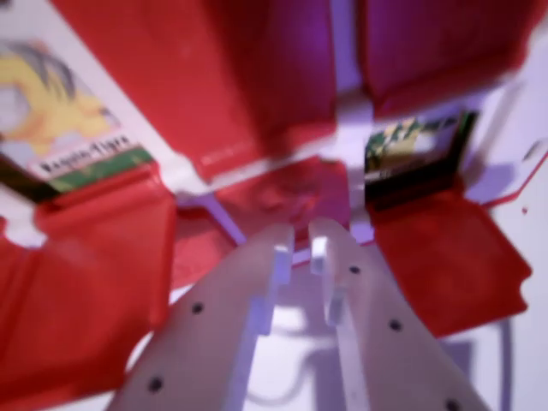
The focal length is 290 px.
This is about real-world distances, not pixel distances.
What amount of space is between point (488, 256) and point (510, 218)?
0.154ft

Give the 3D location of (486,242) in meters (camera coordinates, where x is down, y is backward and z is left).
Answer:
(0.011, -0.069, -0.049)

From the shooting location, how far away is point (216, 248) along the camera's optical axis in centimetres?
7.7

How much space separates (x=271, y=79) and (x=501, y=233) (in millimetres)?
65

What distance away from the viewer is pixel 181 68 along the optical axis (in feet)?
0.124

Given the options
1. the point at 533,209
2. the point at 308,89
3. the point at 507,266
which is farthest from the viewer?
the point at 533,209

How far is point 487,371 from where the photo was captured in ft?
0.364

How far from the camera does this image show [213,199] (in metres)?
0.062

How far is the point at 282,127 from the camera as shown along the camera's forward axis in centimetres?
4.9

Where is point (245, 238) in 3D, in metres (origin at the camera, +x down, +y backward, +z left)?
(0.012, -0.078, 0.008)

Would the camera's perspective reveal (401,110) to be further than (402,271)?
No

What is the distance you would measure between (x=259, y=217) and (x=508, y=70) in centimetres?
5.3

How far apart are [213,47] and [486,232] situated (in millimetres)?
72

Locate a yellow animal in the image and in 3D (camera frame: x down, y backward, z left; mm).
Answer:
(60, 110), at (-13, -47, 34)

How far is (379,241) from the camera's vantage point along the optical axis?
0.250 ft

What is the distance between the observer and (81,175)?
58 mm

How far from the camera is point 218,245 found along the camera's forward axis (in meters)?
0.076

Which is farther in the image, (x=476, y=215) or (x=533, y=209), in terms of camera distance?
(x=533, y=209)

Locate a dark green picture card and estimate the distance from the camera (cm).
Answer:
(411,146), 7.3 cm
